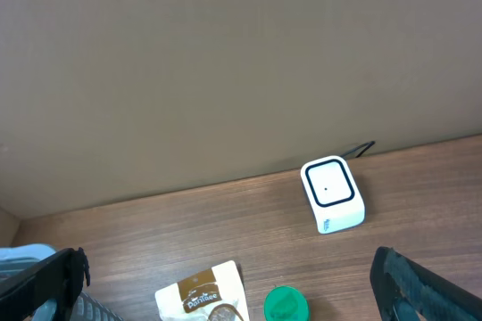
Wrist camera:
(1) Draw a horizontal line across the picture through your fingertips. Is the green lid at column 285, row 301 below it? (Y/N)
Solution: Y
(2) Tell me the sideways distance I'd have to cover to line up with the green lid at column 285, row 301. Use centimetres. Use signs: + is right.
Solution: +8.7
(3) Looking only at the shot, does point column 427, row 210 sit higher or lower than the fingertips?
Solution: higher
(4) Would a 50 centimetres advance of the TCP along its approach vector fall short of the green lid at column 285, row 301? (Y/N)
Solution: N
